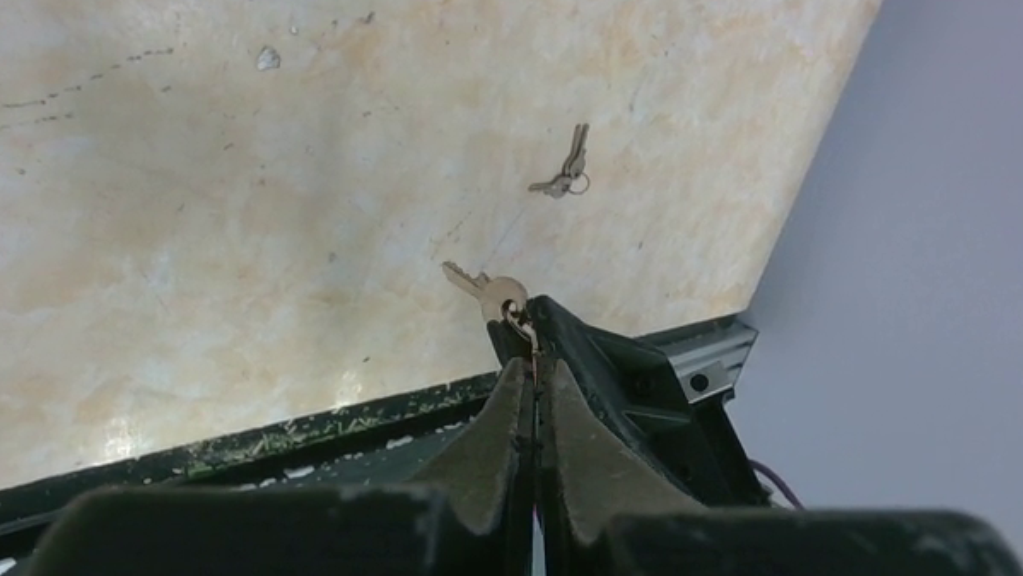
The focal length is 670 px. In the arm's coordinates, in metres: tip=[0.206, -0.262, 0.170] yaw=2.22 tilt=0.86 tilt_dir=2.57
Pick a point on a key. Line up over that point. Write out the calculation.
Key: pixel (494, 293)
Spot straight below the gripper: (218, 173)
Error right in the picture ≈ 0.010 m
Error up in the picture ≈ 0.005 m (measured in the arm's xy plane; from this camera angle, the point appears below the landing spot)
Picture right, in the arm's axes = (cos(yaw), sin(yaw)) = (cos(2.22), sin(2.22)) = (-0.605, 0.797)
Picture up, in the arm's axes = (-sin(yaw), cos(yaw)) = (-0.797, -0.605)
Move = error right × picture right + error up × picture up = 0.010 × (-0.605, 0.797) + 0.005 × (-0.797, -0.605) = (-0.010, 0.005) m
New position = tip + move = (0.206, -0.262) + (-0.010, 0.005) = (0.196, -0.257) m
Length of the move = √((-0.010)² + 0.005²) = 0.011 m
Lined up already (within 0.02 m)? 0.011 < 0.02, so yes
